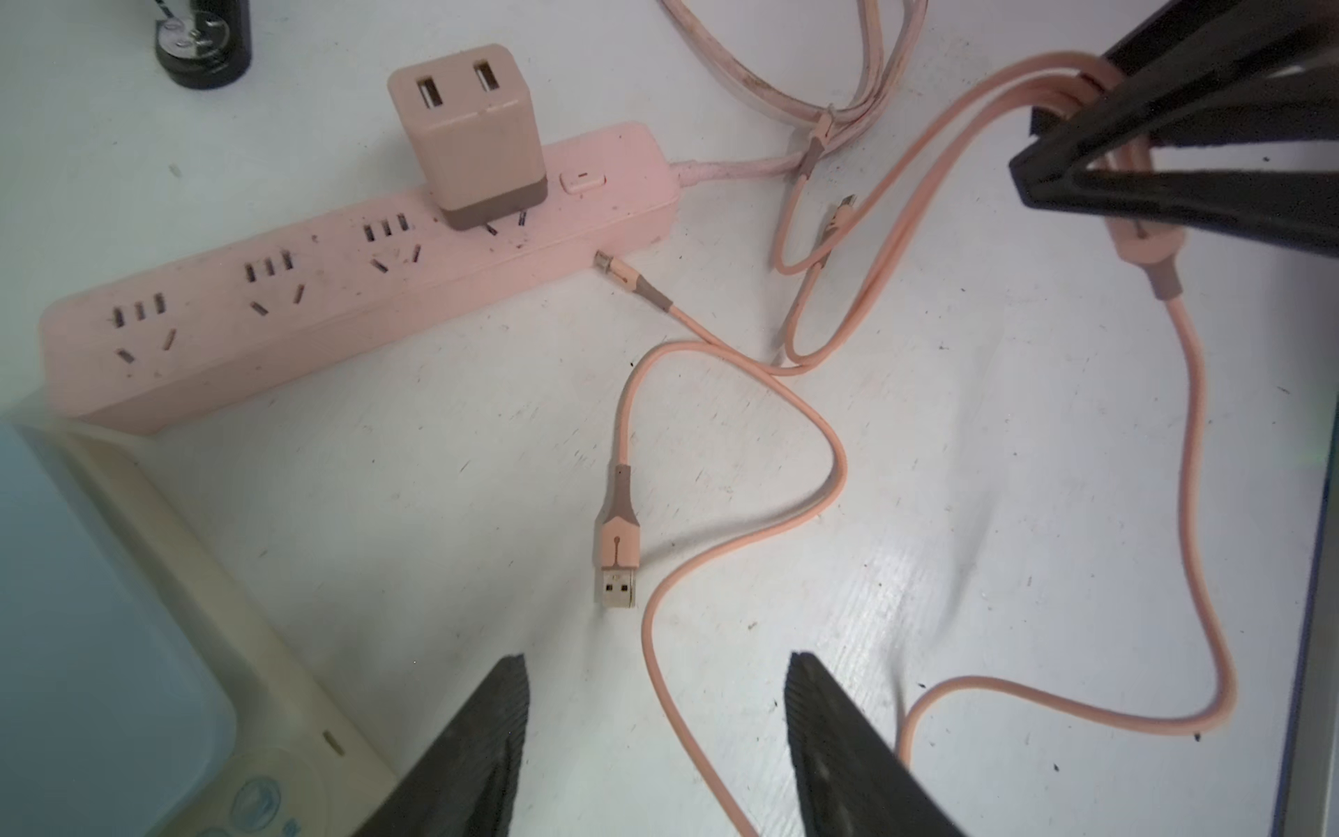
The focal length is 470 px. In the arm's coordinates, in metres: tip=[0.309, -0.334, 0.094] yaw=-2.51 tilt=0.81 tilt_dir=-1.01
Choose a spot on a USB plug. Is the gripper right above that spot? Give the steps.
USB plug: pixel (618, 572)
Going straight down, the gripper lands at: (645, 638)
Offset right in the picture ≈ -0.010 m
Offset up in the picture ≈ 0.021 m
Picture right, in the arm's axes = (cos(yaw), sin(yaw)) = (cos(-2.51), sin(-2.51)) = (-0.807, -0.590)
Picture up, in the arm's axes = (-sin(yaw), cos(yaw)) = (0.590, -0.807)
Move = offset right * picture right + offset up * picture up = -0.010 * (-0.807, -0.590) + 0.021 * (0.590, -0.807) = (0.020, -0.011) m
Goal = tip + move = (0.309, -0.334) + (0.020, -0.011) = (0.329, -0.345) m
Length of the move = sqrt(0.020^2 + (-0.011)^2) = 0.023 m
Lined up (within 0.02 m)? 0.023 >= 0.02, so no
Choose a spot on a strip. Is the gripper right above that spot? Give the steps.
Strip: pixel (326, 290)
Going straight down, the gripper lands at: (645, 638)
Offset right in the picture ≈ -0.119 m
Offset up in the picture ≈ 0.112 m
Picture right, in the arm's axes = (cos(yaw), sin(yaw)) = (cos(-2.51), sin(-2.51)) = (-0.807, -0.590)
Picture up, in the arm's axes = (-sin(yaw), cos(yaw)) = (0.590, -0.807)
Move = offset right * picture right + offset up * picture up = -0.119 * (-0.807, -0.590) + 0.112 * (0.590, -0.807) = (0.162, -0.020) m
Goal = tip + move = (0.309, -0.334) + (0.162, -0.020) = (0.471, -0.354) m
Length of the move = sqrt(0.162^2 + (-0.020)^2) = 0.163 m
Lined up (within 0.02 m)? 0.163 >= 0.02, so no
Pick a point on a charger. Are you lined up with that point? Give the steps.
Charger: pixel (471, 138)
Going straight down, the gripper lands at: (645, 638)
Offset right in the picture ≈ -0.060 m
Offset up in the picture ≈ 0.144 m
Picture right, in the arm's axes = (cos(yaw), sin(yaw)) = (cos(-2.51), sin(-2.51)) = (-0.807, -0.590)
Picture up, in the arm's axes = (-sin(yaw), cos(yaw)) = (0.590, -0.807)
Move = offset right * picture right + offset up * picture up = -0.060 * (-0.807, -0.590) + 0.144 * (0.590, -0.807) = (0.133, -0.081) m
Goal = tip + move = (0.309, -0.334) + (0.133, -0.081) = (0.442, -0.415) m
Length of the move = sqrt(0.133^2 + (-0.081)^2) = 0.156 m
Lined up (within 0.02 m)? 0.156 >= 0.02, so no
